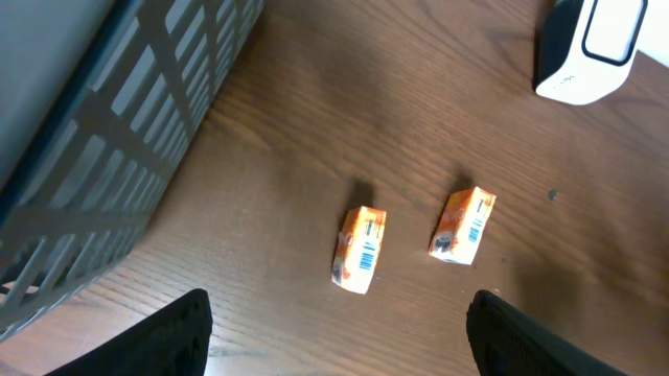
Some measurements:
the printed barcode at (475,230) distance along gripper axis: 207 mm.
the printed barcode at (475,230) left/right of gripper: Right.
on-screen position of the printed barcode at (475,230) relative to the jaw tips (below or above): Above.
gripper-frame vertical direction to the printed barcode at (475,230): Down.
